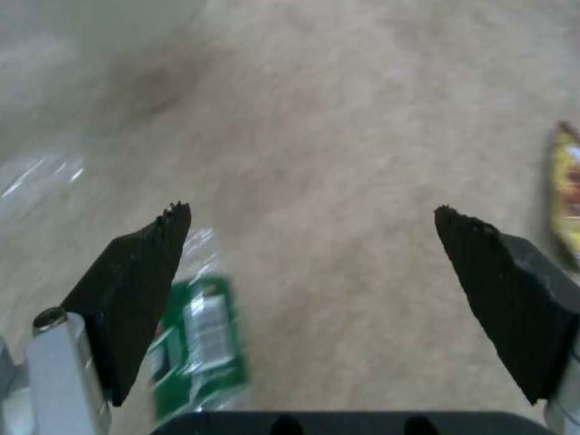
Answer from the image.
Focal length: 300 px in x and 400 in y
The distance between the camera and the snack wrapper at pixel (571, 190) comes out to 35 centimeters.
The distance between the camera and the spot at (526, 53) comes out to 50 centimeters.
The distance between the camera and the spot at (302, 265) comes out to 27 centimeters.
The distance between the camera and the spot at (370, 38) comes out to 45 centimeters.
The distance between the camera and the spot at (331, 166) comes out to 33 centimeters.
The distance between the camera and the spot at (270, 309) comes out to 25 centimeters.
